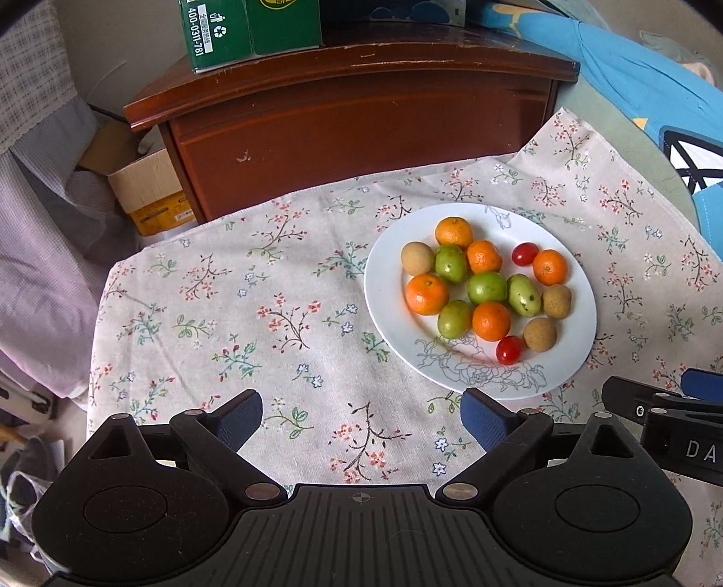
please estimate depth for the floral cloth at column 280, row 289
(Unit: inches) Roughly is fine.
Approximately 11 inches.

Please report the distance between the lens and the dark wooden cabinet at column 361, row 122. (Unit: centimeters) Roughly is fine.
It's roughly 30 centimeters from the lens.

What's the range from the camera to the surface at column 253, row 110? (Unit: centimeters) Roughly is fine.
Close to 26 centimeters.

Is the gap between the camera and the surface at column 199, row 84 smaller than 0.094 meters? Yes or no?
No

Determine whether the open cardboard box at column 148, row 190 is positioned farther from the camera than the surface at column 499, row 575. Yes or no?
Yes

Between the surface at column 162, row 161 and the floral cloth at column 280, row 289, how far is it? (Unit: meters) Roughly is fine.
Close to 0.29 meters.

